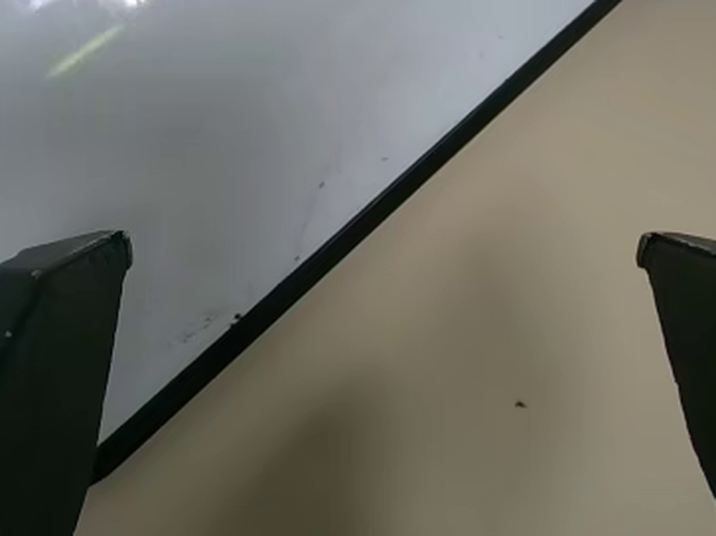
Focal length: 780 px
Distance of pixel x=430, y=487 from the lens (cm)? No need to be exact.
13
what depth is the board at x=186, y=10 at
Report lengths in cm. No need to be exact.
12
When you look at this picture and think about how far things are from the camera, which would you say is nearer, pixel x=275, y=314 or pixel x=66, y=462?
pixel x=66, y=462
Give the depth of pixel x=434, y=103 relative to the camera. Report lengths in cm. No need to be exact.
15
